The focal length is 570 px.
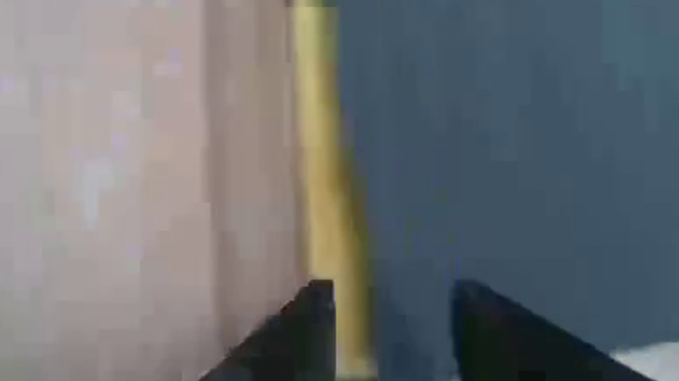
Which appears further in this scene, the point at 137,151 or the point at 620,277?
the point at 620,277

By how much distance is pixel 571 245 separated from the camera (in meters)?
0.153

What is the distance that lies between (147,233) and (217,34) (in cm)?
5.1

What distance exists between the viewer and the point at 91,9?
12.2 cm

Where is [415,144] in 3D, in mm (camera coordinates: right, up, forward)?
(19, 11, 141)

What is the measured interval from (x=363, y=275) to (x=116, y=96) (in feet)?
0.211

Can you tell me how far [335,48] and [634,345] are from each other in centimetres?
11.5

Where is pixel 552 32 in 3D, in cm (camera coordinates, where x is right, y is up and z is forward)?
(6.4, 4.8, 17.1)

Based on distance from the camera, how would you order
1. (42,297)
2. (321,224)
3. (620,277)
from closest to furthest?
(42,297) < (321,224) < (620,277)

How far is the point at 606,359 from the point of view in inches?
2.83

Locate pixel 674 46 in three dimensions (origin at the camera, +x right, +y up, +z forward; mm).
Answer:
(116, 50, 195)

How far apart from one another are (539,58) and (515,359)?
0.377ft

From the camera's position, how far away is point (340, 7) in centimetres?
14.4

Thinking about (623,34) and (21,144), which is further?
(623,34)

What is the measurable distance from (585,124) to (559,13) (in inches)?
1.44

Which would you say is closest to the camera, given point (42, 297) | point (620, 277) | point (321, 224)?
point (42, 297)

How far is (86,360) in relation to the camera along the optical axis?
0.322 ft

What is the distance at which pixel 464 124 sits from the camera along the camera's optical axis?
14.9 centimetres

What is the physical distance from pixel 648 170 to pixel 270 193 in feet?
0.397

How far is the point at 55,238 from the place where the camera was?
4.05 inches

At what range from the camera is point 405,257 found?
131 millimetres

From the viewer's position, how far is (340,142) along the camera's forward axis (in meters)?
0.135
